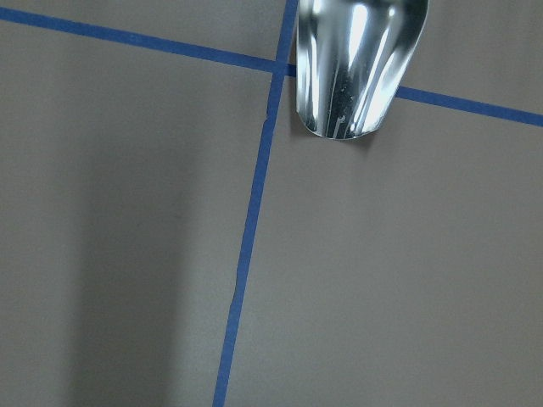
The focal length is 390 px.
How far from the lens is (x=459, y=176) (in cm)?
34.0

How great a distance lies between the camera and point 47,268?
0.326m

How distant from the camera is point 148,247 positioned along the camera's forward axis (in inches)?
12.99

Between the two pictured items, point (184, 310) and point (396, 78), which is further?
point (184, 310)

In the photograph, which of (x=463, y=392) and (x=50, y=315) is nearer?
(x=50, y=315)

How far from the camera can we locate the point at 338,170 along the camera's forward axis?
33.4 cm

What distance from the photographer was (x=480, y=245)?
13.63 inches

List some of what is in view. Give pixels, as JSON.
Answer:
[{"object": "metal scoop", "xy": [355, 59]}]

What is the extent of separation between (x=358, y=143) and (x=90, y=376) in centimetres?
30.4

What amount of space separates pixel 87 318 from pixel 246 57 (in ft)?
0.841

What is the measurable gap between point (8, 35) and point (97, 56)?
7.1 centimetres

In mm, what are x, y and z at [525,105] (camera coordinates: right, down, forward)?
(219, -84, 339)

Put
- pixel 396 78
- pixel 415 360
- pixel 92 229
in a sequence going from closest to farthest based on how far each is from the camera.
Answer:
pixel 396 78 < pixel 92 229 < pixel 415 360

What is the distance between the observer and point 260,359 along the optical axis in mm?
343

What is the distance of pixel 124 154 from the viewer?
324 mm

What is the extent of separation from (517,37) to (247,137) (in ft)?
0.811

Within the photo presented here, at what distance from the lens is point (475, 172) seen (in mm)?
341

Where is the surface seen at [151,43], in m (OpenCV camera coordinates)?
(-0.098, -0.129, 0.319)
